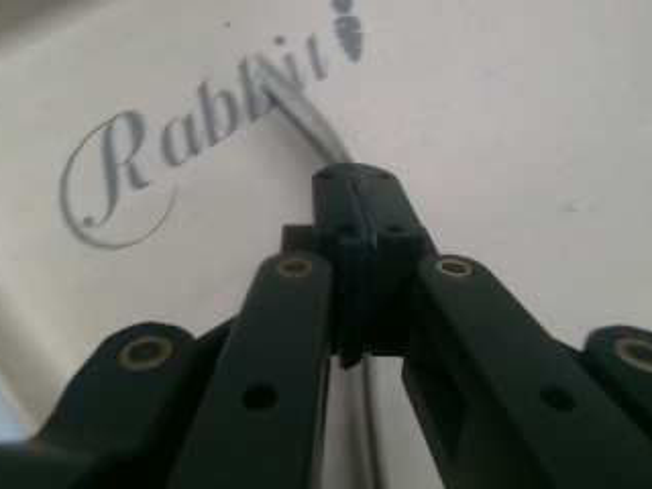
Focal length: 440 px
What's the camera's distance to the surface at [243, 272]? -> It's roughly 0.120m from the lens.
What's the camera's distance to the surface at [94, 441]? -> It's roughly 0.049m from the lens.
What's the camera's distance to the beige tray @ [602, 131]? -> It's roughly 0.146m from the lens.
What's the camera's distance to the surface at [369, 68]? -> It's roughly 0.132m from the lens.
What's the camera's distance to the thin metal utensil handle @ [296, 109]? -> It's roughly 0.127m from the lens.
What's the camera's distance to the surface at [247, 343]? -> It's roughly 0.061m from the lens.
